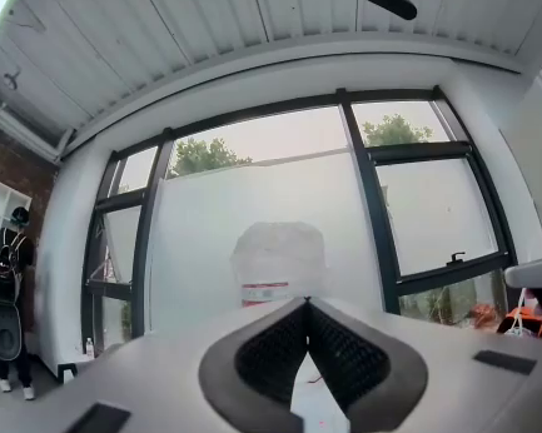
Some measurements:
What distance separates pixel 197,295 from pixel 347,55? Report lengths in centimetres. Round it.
About 202 centimeters

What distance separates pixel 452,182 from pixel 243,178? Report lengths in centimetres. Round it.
About 145 centimeters

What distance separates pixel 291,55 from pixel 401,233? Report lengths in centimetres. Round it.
About 145 centimeters

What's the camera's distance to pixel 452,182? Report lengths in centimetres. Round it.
About 88 centimeters

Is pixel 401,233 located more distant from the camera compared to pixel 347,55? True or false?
False

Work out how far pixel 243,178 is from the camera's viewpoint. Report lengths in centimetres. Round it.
About 135 centimeters

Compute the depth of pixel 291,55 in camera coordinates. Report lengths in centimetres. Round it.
About 112 centimeters

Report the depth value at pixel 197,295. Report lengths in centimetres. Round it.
About 119 centimeters

